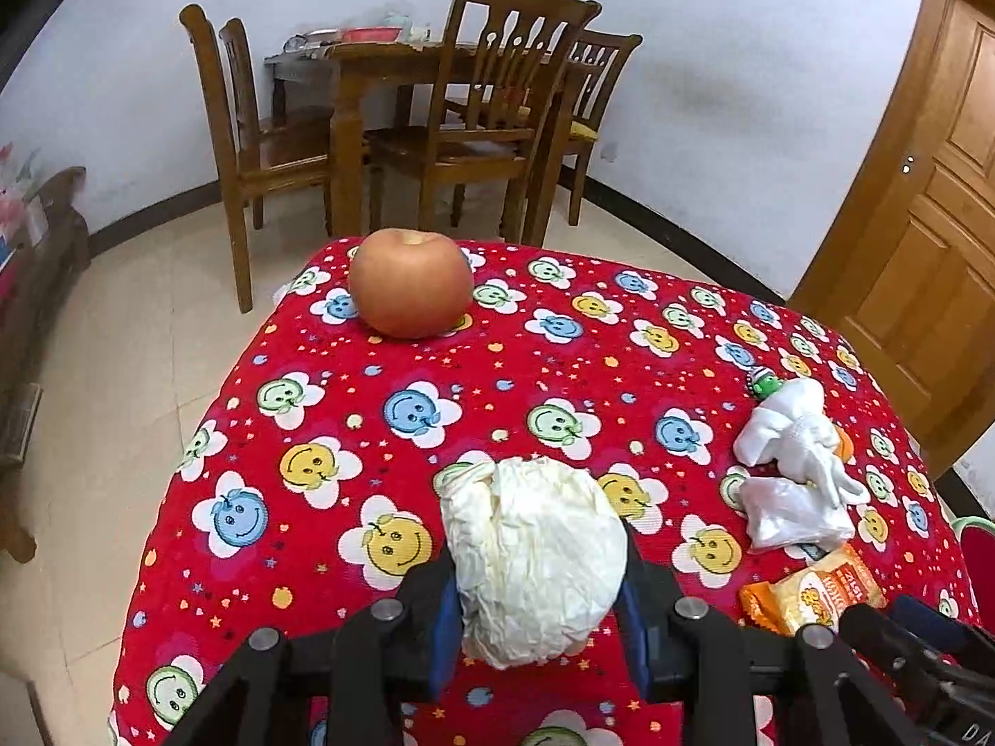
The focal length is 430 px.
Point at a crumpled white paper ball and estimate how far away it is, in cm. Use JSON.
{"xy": [533, 553], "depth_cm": 9.4}
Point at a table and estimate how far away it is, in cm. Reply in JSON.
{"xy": [389, 68], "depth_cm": 68.0}
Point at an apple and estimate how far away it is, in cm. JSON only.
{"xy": [409, 281], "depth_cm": 21.6}
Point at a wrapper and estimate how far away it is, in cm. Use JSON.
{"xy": [814, 588], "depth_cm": 16.0}
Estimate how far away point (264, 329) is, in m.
0.228
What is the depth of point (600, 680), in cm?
14.2
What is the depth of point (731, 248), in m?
1.593
